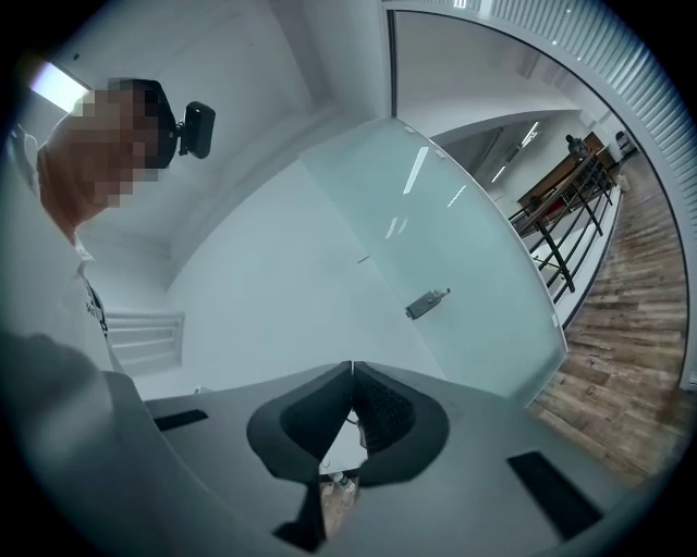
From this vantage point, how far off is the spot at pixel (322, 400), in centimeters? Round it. 7
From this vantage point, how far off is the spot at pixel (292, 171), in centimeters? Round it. 121
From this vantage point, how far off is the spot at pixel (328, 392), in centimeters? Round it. 8
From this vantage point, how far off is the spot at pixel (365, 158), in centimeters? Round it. 96
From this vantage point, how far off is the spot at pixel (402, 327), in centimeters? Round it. 78
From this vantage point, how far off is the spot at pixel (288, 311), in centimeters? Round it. 94
